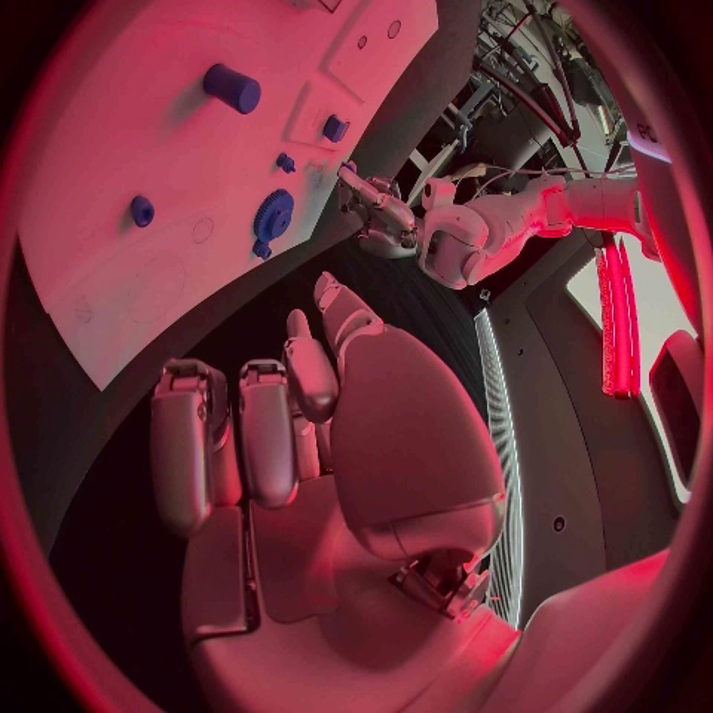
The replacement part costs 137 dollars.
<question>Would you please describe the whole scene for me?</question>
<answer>This is a fisheye view, tinted red, with a large robotic hand in the foreground and a second robot arm and hand reaching in from the right. A pale work surface at the upper left holds several blue parts, including a gear and a cylinder. Cables and equipment fill the dim background at the upper right.</answer>
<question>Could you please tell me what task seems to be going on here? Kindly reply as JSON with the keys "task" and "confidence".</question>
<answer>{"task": "a robot appears to be handling or assembling small parts on a work surface", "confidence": "medium"}</answer>
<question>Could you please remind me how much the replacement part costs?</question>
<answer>The replacement part costs 137 dollars.</answer>
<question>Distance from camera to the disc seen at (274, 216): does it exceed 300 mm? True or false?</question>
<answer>False.</answer>
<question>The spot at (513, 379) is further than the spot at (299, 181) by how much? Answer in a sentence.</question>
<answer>The depth of the spot at (513, 379) exceeds that of the spot at (299, 181) by 1375 mm.</answer>
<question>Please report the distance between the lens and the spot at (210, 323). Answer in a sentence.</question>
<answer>The distance from the camera to the spot at (210, 323) is 261 mm.</answer>
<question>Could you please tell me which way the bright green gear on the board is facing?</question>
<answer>The gear on the board is actually blue rather than bright green, and its round face is turned up, away from the board.</answer>
